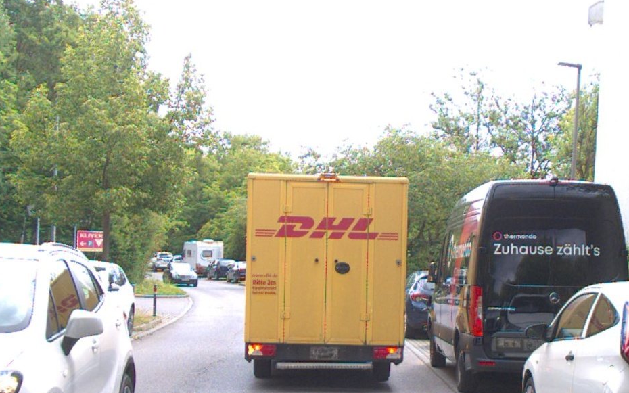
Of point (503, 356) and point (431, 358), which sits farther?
point (431, 358)

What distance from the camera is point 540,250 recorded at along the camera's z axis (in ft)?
42.1

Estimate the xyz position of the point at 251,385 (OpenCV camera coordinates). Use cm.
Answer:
(-84, 240, 1453)

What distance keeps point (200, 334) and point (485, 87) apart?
143ft

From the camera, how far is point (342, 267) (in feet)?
45.0

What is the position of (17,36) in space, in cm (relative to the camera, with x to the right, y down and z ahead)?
(-1179, -603, 4441)

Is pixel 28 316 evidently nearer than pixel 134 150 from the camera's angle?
Yes

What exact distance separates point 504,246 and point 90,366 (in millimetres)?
6758

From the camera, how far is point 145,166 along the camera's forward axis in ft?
83.3

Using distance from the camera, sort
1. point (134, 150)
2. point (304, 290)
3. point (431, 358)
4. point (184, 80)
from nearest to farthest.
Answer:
point (304, 290) → point (431, 358) → point (134, 150) → point (184, 80)

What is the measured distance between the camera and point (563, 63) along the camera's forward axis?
25491 mm

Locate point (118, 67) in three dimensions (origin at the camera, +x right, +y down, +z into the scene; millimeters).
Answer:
(-4558, -2833, 25864)

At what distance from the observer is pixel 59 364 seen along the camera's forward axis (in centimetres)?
655

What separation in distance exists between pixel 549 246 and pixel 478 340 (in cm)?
138

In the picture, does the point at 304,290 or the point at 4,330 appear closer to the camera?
the point at 4,330

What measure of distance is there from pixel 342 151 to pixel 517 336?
25584 millimetres

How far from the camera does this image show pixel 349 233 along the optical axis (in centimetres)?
1382

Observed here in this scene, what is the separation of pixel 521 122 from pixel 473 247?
156 feet

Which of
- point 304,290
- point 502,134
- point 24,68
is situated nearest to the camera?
point 304,290

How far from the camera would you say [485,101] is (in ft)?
208

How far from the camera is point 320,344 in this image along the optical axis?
13.7 m

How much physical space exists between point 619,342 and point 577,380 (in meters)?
0.84

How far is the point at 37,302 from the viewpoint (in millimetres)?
7752
